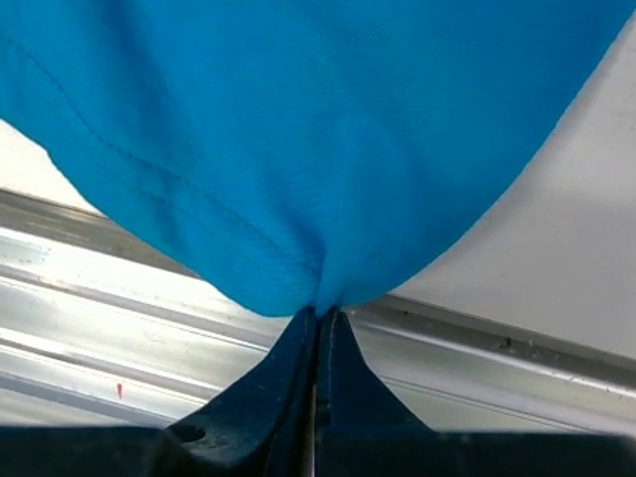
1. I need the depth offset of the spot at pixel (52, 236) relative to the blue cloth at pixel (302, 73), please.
Around 4.1 cm
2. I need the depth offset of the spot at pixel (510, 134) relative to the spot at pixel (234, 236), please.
Around -2.4 cm
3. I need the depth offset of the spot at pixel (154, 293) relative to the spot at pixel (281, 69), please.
Around 4.5 cm
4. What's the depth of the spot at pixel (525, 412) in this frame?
Around 16.8 cm
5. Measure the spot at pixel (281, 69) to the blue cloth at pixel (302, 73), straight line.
Around 0.5 cm
